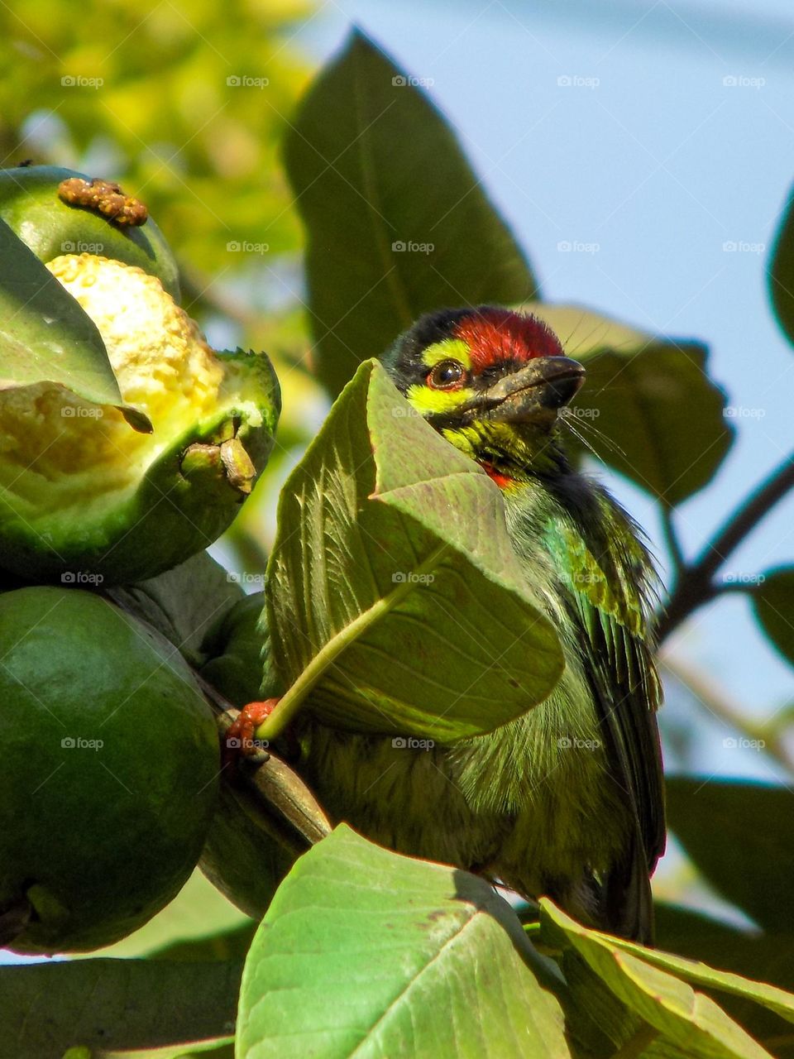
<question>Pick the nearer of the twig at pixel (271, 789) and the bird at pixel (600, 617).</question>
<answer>the twig</answer>
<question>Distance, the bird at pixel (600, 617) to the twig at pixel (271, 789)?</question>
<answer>13.7 centimeters</answer>
